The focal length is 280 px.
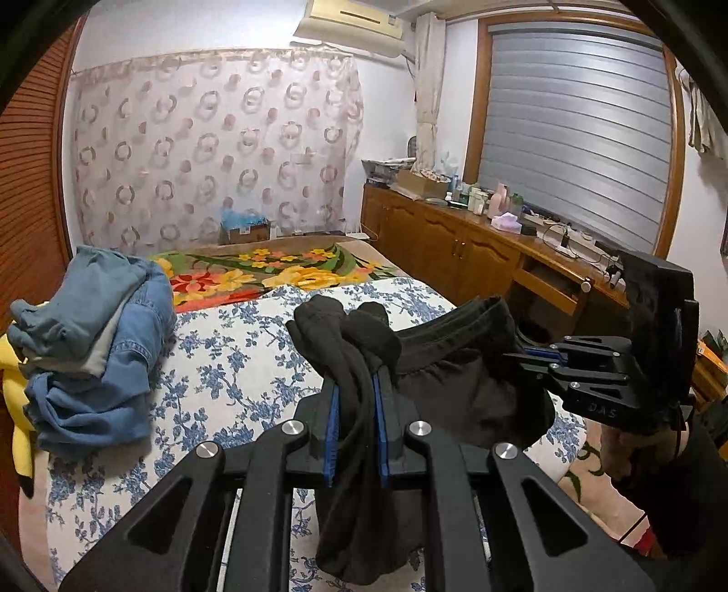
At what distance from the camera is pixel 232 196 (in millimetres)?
1799

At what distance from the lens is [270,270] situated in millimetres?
1190

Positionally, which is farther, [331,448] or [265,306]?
[265,306]

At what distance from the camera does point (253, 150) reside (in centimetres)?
170.2

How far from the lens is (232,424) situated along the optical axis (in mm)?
255

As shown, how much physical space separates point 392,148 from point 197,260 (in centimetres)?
186.3

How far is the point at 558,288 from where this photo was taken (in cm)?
107.0

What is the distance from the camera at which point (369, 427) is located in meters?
0.10

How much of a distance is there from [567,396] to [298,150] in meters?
2.18

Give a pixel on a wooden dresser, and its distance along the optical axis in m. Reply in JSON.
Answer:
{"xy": [478, 251], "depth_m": 1.430}

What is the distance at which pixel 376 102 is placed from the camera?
6.177 feet

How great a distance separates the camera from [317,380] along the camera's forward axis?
327mm

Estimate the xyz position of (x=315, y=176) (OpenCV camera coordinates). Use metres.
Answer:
(-0.314, -1.010, 2.007)

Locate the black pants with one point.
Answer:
(455, 378)

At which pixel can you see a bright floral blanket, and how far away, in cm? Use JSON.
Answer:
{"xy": [272, 269], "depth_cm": 120.1}

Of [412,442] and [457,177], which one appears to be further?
[457,177]

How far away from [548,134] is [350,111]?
1.47 metres

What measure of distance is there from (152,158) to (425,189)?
191.0 centimetres

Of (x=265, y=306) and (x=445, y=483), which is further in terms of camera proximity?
(x=265, y=306)

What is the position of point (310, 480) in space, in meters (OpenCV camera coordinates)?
(-0.012, 0.046, 0.064)

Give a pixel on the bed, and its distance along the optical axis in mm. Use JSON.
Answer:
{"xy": [237, 345], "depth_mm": 355}
